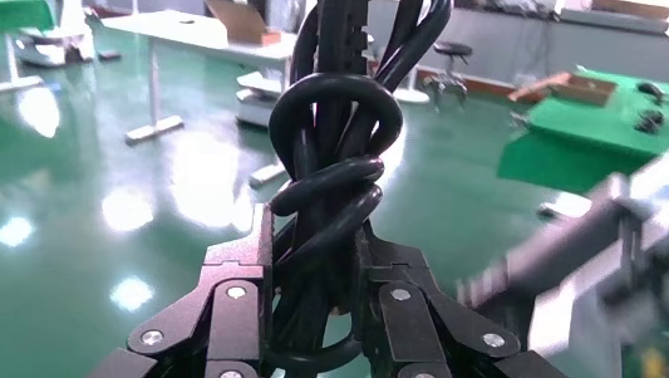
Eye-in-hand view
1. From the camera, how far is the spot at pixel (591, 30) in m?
4.43 meters.
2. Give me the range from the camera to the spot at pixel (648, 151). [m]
1.67 meters.
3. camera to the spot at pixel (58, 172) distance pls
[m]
2.80 meters.
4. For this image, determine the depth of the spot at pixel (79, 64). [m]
4.68 meters.
